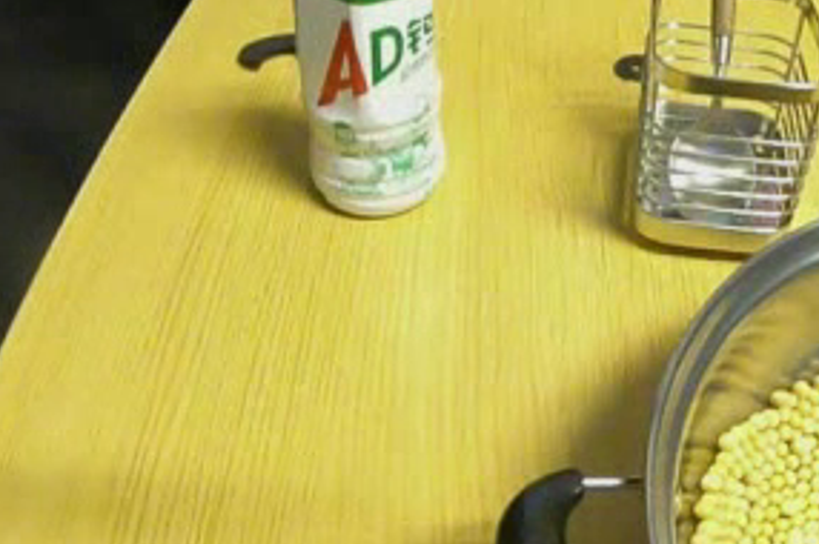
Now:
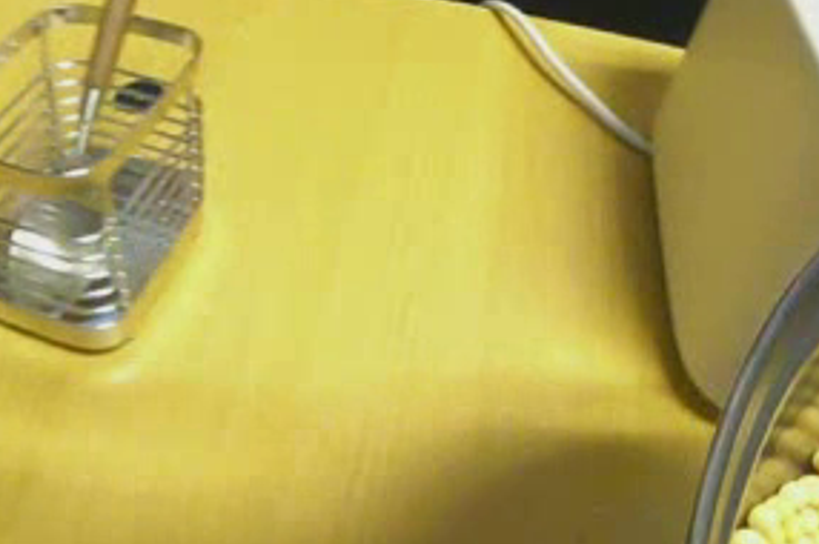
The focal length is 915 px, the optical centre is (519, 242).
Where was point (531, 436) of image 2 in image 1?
out of view
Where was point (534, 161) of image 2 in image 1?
out of view
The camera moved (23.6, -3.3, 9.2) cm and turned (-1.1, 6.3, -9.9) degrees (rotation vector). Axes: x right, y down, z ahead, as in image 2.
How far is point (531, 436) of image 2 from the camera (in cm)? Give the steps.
In image 1: out of view, so can't triangulate
Depth by eye ~ 35.7 cm
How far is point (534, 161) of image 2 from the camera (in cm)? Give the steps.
In image 1: out of view, so can't triangulate
Depth by eye ~ 48.4 cm
